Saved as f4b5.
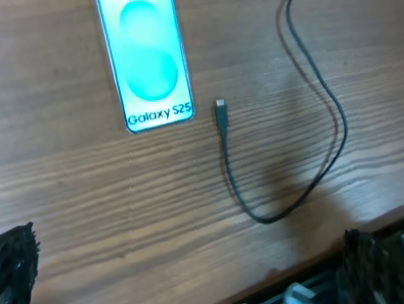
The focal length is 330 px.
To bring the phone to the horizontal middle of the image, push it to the right.
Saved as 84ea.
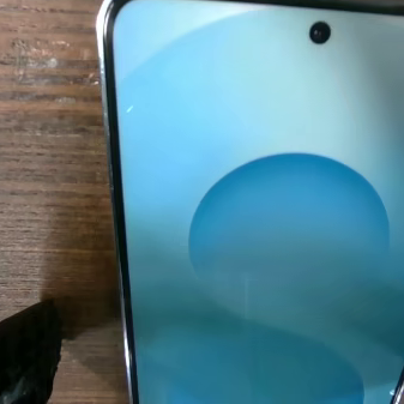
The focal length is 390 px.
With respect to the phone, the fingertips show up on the left side of the frame.
